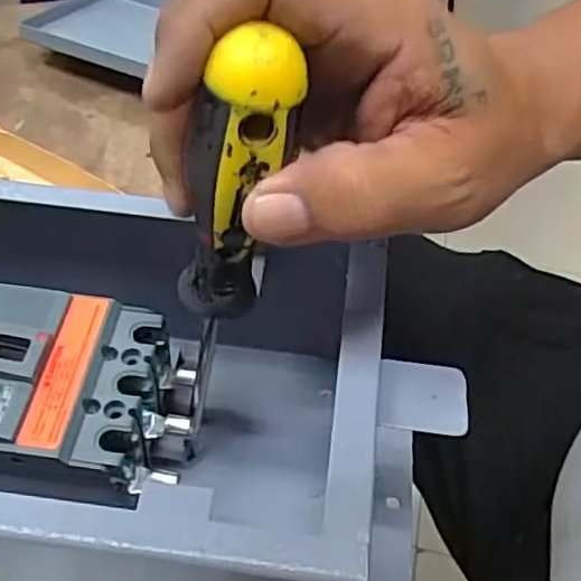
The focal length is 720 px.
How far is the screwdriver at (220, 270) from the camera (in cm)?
23.6
